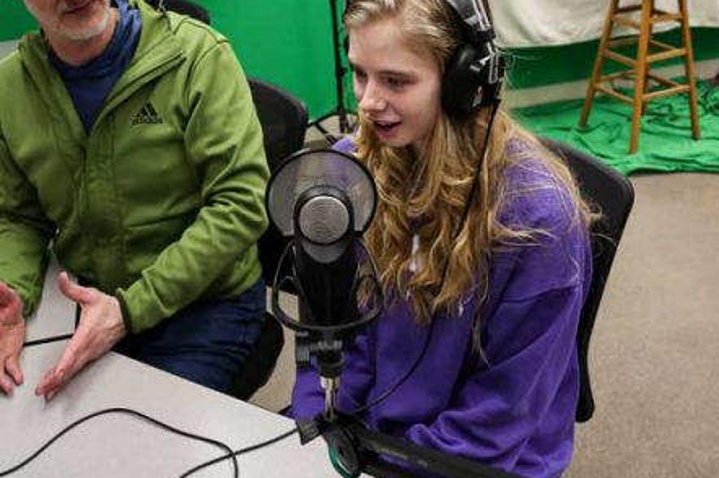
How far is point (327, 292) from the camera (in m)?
0.564
